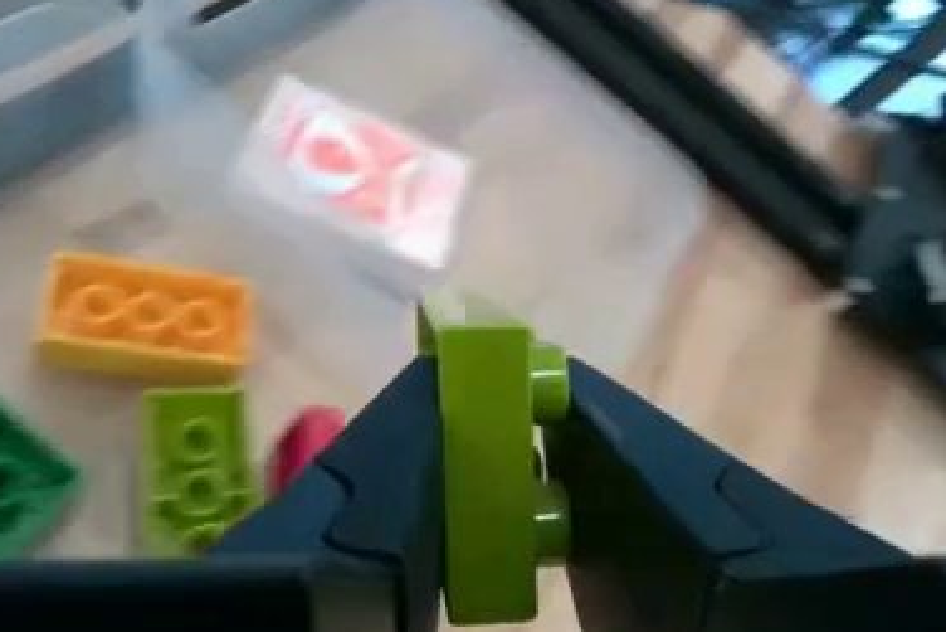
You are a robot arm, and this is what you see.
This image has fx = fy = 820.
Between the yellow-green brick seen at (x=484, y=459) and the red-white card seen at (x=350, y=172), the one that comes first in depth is the yellow-green brick.
